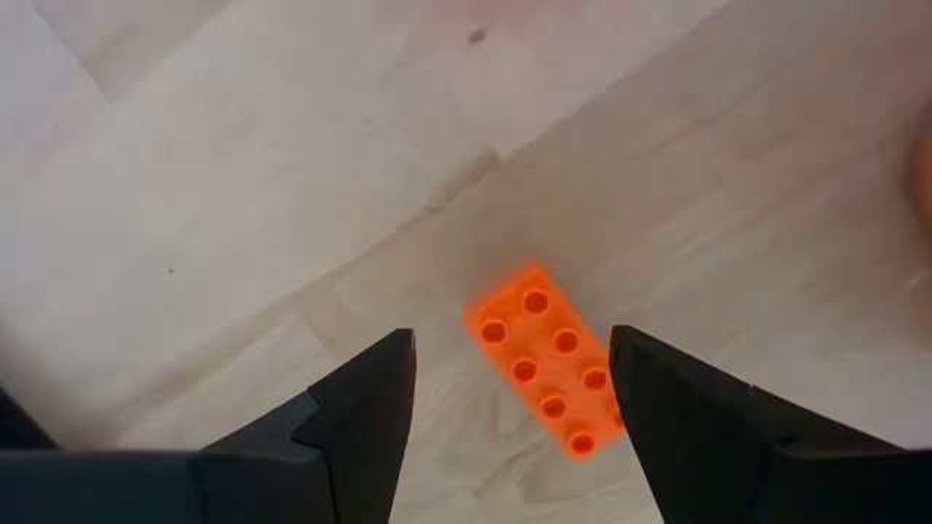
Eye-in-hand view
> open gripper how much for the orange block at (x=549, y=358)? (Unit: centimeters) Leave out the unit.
3.1
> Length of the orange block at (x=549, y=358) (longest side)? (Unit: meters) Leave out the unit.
0.064
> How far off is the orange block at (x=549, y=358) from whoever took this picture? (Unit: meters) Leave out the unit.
0.150
